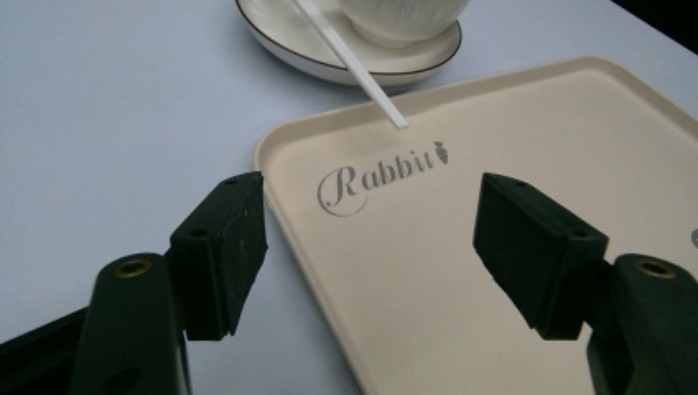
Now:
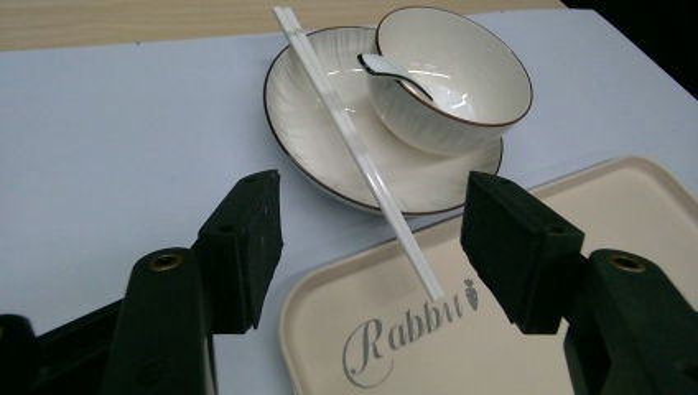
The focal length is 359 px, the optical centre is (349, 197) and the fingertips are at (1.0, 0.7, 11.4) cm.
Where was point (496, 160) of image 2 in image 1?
[455, 42]
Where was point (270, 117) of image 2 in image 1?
[245, 13]
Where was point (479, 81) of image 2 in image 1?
out of view
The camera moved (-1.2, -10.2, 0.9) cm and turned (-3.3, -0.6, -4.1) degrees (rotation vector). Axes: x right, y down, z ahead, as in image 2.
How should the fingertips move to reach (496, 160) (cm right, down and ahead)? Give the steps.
Match in image 1: (455, 42)
Lens distortion: small
Without the rotation = (455, 42) rotated by (3.3, 0.6, 4.1) degrees = (474, 25)
Parallax in y = 25 − 160 = -135 px
Pixels from centre = 25 − 197 = -172 px
Depth = (focal length × move down − pixels from centre × move ahead) / parallax = (359 × (-10.2) − (-172) × 0.9) / (-135) = (-3661.8 − (-154.8)) / (-135) = -3507 / (-135) = 26.0 cm
Right of the camera = (x − centre x) × depth / focal length = (496 − 349) × 26.0 / 359 = 10.6 cm
Down from the camera = (y − centre y) × depth / focal length = (160 − 197) × 26.0 / 359 = -2.7 cm
From the fingertips = (right, down, depth) − fingertips = (10.6, -2.7, 26.0) − (1.0, 0.7, 11.4) = (9.6, -3.4, 14.6) cm
Would the fingertips close on that exact spot? no
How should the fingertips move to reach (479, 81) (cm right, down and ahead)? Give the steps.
Match in image 1: out of view, so can't triangulate
Depth by eye ≈ 27.4 cm
Right of the camera ≈ 10.1 cm
Down from the camera ≈ -8.9 cm
From the fingertips = (right, down, depth) − fingertips = (10.1, -8.9, 27.4) − (1.0, 0.7, 11.4) = (9.1, -9.6, 16.0) cm
Would the fingertips close on that exact spot? no
